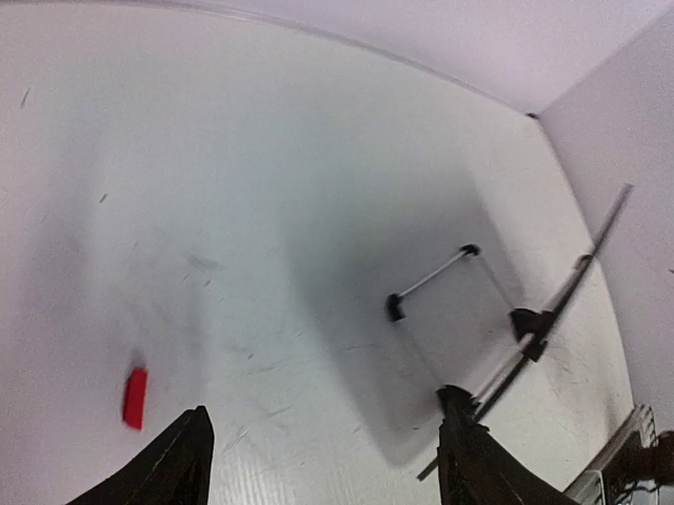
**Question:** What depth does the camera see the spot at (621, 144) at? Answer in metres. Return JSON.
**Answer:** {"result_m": 0.588}

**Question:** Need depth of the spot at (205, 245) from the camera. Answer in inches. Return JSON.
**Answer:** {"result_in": 10.1}

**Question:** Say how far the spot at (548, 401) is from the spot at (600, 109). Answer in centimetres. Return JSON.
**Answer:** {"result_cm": 68.7}

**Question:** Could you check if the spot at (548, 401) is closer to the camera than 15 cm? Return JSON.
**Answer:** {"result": false}

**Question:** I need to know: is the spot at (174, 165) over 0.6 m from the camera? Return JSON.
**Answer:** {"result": false}

